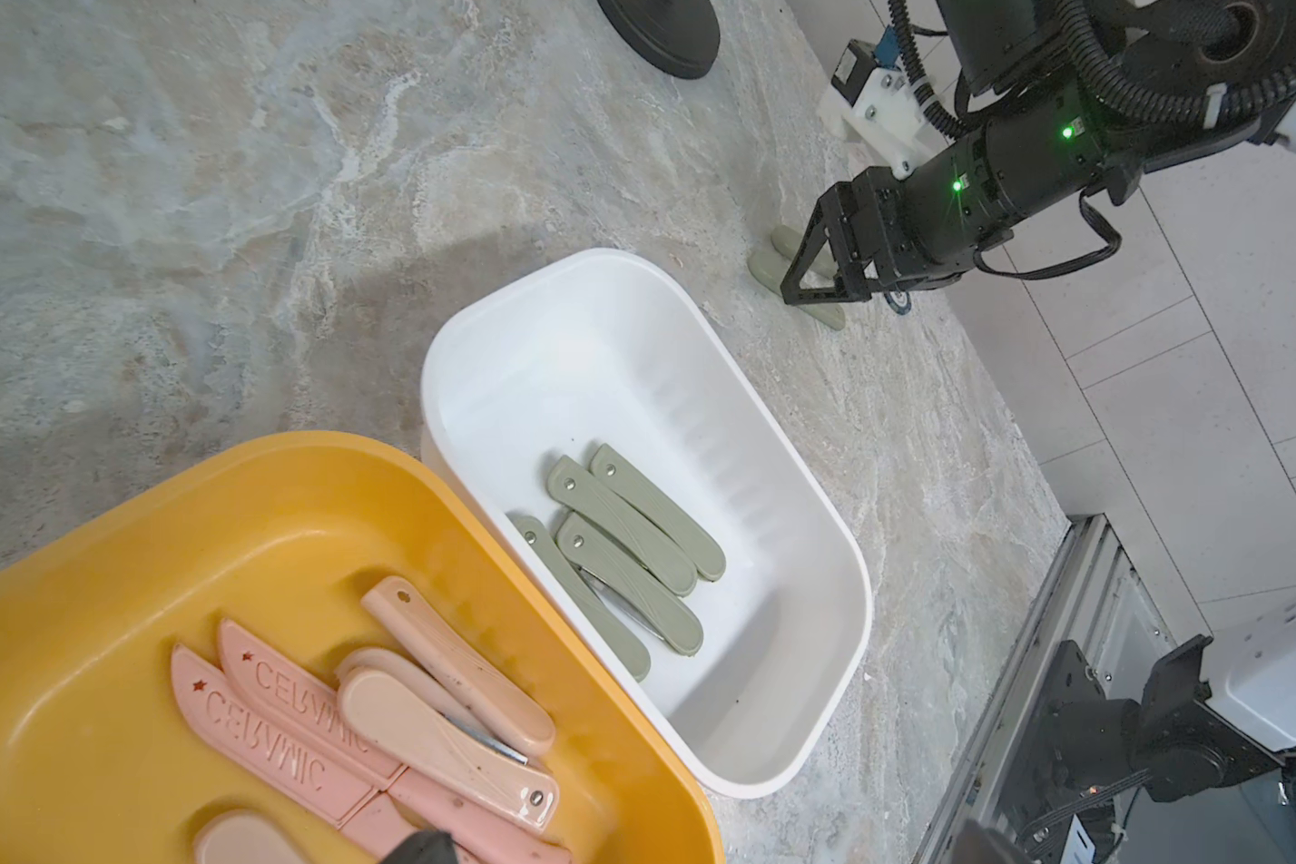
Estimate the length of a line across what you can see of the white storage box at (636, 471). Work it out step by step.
Real size: about 24.1 cm
Edges: (486, 296), (837, 705)
Apparent size = sqrt((837 - 486)^2 + (705 - 296)^2) = 539 px
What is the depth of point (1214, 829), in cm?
62.5
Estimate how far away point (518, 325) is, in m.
0.30
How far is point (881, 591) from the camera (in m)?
0.45
